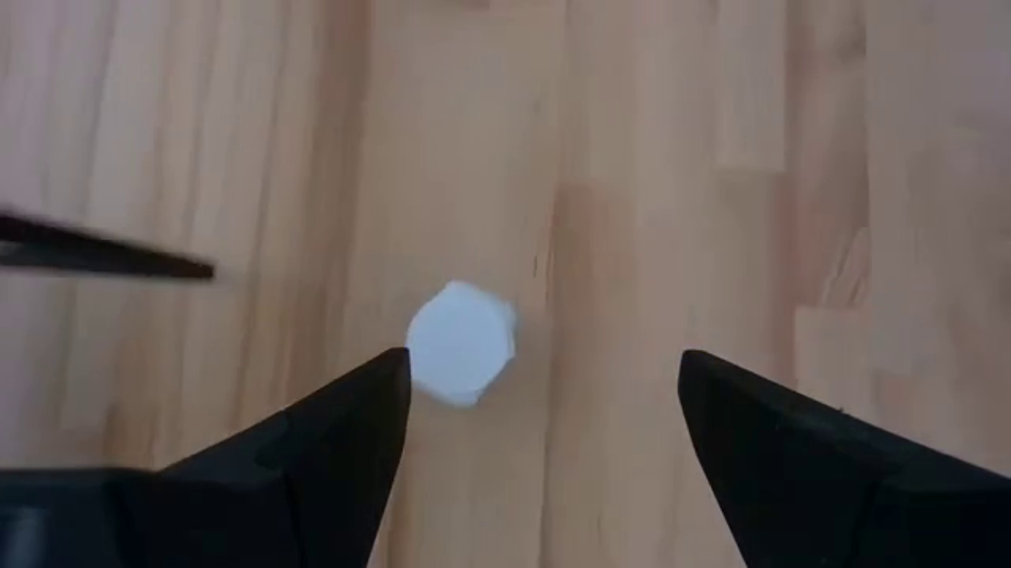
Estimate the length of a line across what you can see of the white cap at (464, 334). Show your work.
Real size ~ 4.6 cm
Opposite edges: (421, 388), (495, 297)
Size in the image = sqrt((495 - 421)**2 + (388 - 297)**2) = 117 px
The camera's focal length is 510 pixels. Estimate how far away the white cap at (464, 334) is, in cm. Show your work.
Distance = focal length * real size / size in the image = 510 * 4.6 / 117 = 20.1 cm
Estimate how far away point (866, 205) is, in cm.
29.9
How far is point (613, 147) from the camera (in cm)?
29.5
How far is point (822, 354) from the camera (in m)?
0.289
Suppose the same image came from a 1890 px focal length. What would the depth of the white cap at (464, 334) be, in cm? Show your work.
Distance = focal length * real size / size in the image = 1890 * 4.6 / 117 = 74.3 cm
